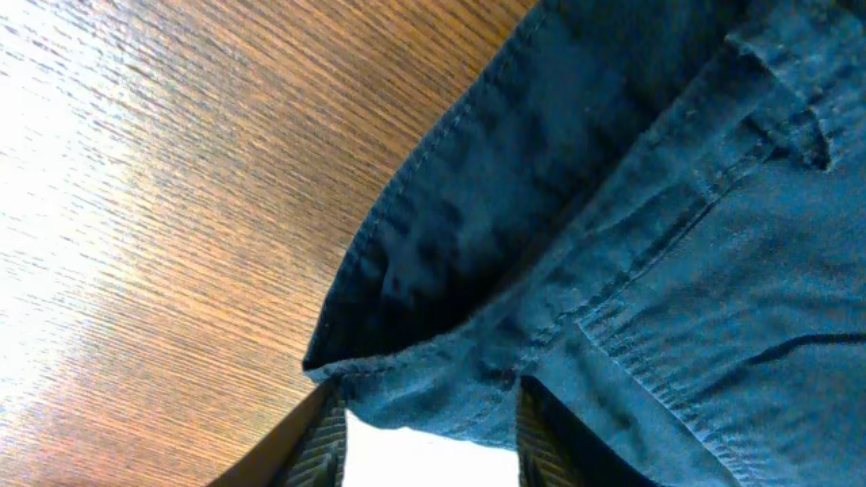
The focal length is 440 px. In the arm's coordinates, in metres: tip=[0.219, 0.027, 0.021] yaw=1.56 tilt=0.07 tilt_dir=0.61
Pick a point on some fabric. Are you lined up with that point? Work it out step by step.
Fabric: at (609, 248)
Going straight down, the gripper lands at: (428, 337)
Error right in the image: about 0.042 m
Error up in the image: about 0.026 m
Image right, in the arm's axes = (cos(yaw), sin(yaw)) = (cos(1.56), sin(1.56)) = (0.011, 1.000)
Image up, in the arm's axes = (-sin(yaw), cos(yaw)) = (-1.000, 0.011)
Move = error right * image right + error up * image up = 0.042 * (0.011, 1.000) + 0.026 * (-1.000, 0.011) = (-0.026, 0.042) m
Goal = tip + move = (0.219, 0.027) + (-0.026, 0.042) = (0.193, 0.069) m
Length of the move = sqrt((-0.026)^2 + 0.042^2) = 0.049 m
Lined up (within 0.02 m)? 0.049 >= 0.02, so no
